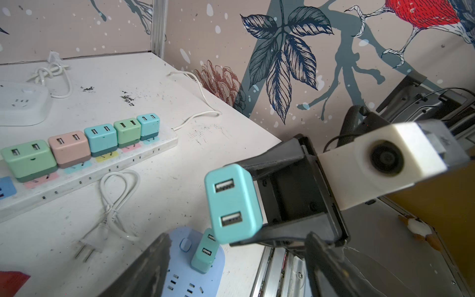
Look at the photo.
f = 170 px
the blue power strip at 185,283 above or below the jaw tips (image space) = below
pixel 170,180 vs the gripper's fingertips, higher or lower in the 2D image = higher
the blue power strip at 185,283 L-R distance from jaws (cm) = 6.9 left
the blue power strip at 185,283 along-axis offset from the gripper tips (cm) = 6.4
